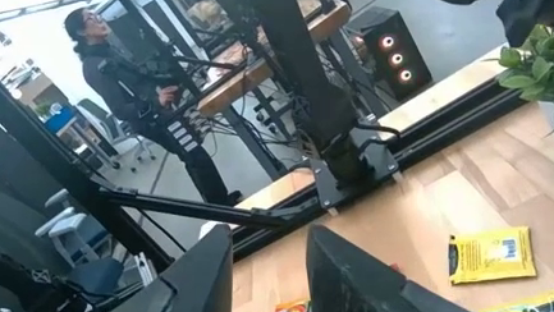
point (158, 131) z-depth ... 208.8 cm.
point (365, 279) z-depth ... 7.9 cm.
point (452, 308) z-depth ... 7.1 cm.
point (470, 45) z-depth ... 278.3 cm.
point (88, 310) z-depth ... 78.2 cm.
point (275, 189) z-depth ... 81.8 cm.
